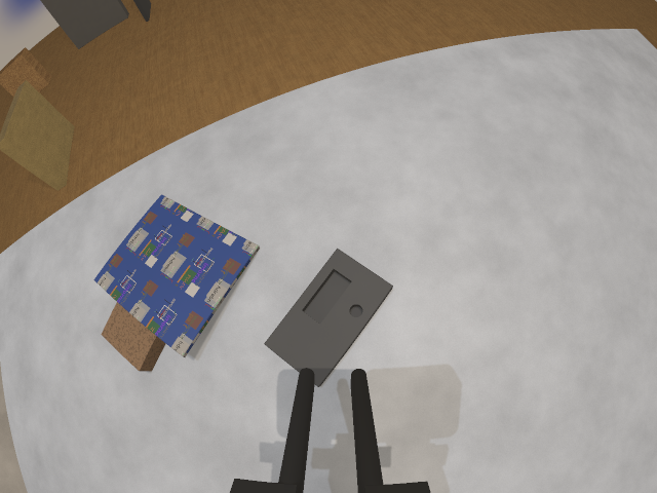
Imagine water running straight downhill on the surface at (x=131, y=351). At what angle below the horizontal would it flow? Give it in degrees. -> 0°
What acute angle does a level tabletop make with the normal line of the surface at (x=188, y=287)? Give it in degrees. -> 79°
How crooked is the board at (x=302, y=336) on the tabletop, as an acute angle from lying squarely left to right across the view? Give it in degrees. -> 53°
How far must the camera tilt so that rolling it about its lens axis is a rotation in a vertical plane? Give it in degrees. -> 69°
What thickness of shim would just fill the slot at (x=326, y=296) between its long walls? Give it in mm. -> 16 mm
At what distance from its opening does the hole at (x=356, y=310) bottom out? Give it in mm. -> 9 mm
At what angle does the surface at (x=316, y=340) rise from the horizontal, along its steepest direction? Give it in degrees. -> 0°
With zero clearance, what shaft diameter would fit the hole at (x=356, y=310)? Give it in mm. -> 9 mm
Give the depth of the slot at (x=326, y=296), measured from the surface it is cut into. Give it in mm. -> 7 mm
